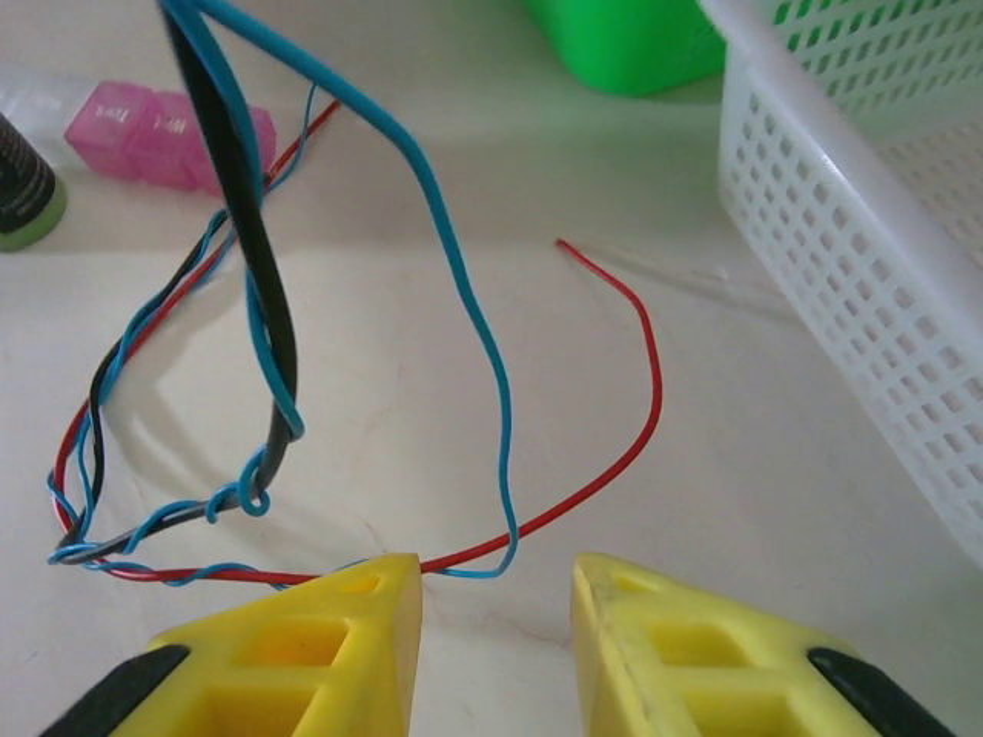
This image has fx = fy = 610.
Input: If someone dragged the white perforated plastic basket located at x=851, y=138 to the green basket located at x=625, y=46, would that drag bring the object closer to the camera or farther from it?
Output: Farther
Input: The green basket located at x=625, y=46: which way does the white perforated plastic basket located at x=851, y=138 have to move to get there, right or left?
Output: Left
